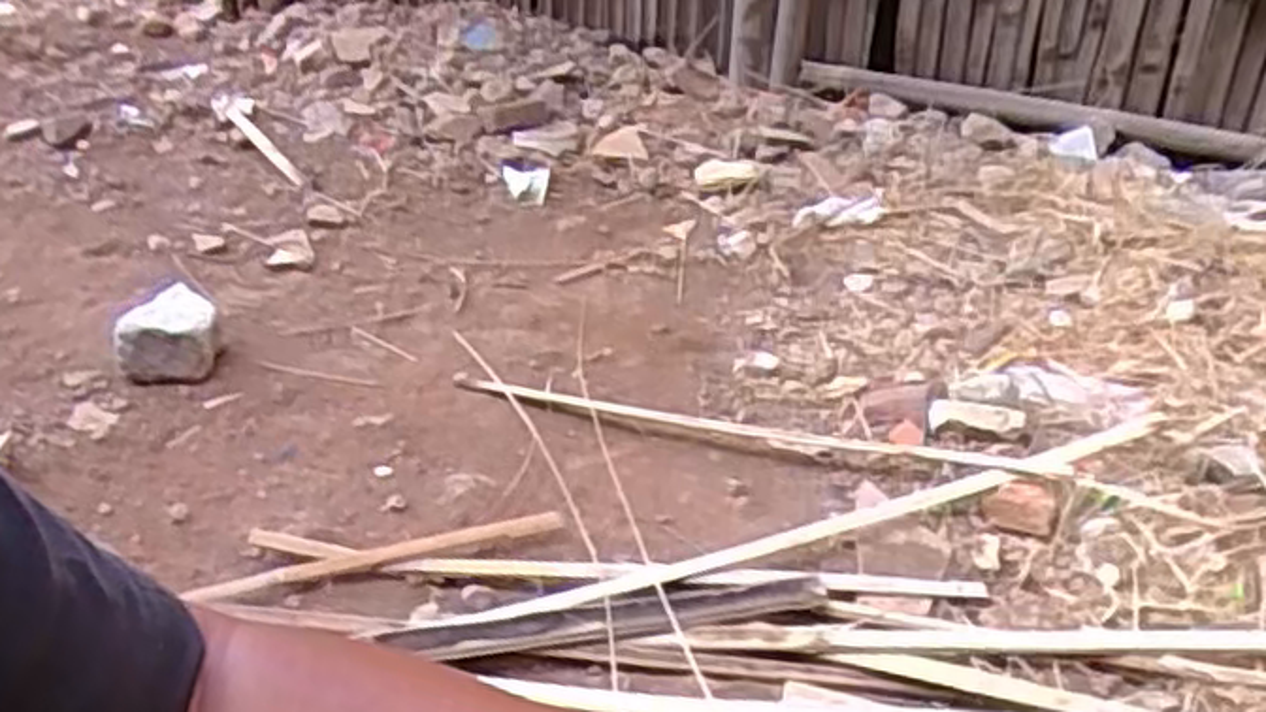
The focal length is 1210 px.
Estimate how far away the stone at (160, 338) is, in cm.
137.9
